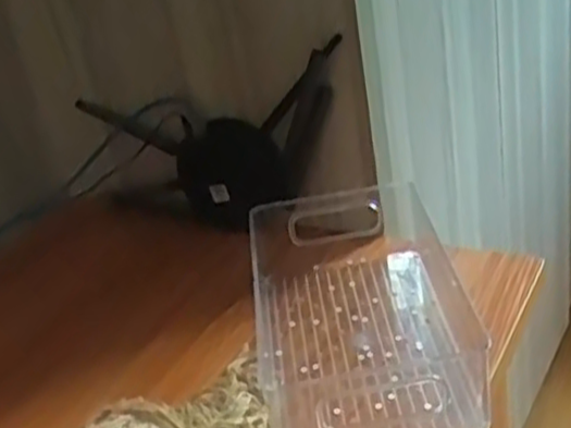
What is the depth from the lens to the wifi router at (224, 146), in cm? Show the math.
Edge pixels: (75, 106), (342, 38)
Actual span across the view ≈ 27.6 cm
Span in the image = √((342 - 75)² + (106 - 38)²) = 276 px
Focal length ≈ 810 px
Distance = focal length · actual span / span in the image = 810 · 27.6 / 276 = 81.0 cm
